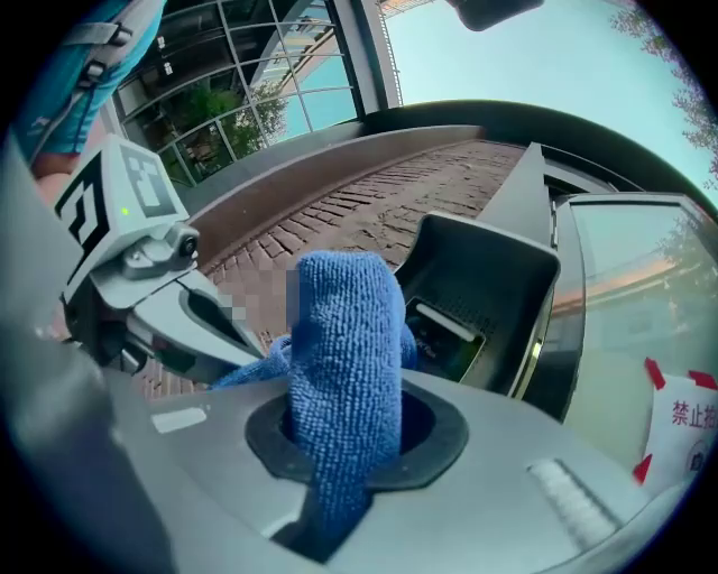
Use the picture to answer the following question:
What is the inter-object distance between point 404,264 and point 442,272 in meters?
0.04

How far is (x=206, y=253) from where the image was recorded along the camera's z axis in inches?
25.63

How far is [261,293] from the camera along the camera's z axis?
44.8cm

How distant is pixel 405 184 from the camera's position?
2.493 ft

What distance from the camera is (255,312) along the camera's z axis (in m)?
0.40

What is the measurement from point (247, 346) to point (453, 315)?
0.17 metres

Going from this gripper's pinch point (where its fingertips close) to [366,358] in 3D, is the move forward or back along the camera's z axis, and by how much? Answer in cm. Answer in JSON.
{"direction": "back", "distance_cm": 4.8}

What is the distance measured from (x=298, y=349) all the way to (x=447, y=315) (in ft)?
0.40

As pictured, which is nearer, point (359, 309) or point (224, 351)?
point (359, 309)

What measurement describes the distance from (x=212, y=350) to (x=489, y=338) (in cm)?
19.5

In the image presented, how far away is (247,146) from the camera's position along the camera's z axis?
2684mm

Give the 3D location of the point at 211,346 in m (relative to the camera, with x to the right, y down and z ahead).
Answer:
(-0.091, 0.039, 0.080)

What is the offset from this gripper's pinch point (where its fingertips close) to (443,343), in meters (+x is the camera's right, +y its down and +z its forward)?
(0.072, -0.006, 0.014)

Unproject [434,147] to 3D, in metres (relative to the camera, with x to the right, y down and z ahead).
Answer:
(0.722, -1.330, 1.315)

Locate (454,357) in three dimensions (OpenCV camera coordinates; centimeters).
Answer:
(7.1, 5.5, 11.2)

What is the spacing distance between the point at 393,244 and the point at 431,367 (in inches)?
15.18

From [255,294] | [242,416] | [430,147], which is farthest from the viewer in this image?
[430,147]

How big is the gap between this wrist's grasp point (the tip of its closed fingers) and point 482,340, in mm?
104

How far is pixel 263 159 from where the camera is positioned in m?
2.83

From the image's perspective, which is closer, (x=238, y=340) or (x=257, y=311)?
(x=238, y=340)

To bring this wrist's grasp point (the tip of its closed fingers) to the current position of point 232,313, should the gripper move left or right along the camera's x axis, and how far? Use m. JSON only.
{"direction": "left", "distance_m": 0.112}

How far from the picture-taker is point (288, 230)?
687mm

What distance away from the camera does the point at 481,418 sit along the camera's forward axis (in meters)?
0.04

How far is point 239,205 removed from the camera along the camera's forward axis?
66.5 centimetres

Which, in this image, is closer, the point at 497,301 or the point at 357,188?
the point at 497,301

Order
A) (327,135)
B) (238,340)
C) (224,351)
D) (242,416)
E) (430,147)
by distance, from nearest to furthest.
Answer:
(242,416), (224,351), (238,340), (430,147), (327,135)

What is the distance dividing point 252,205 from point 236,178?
3.36 m
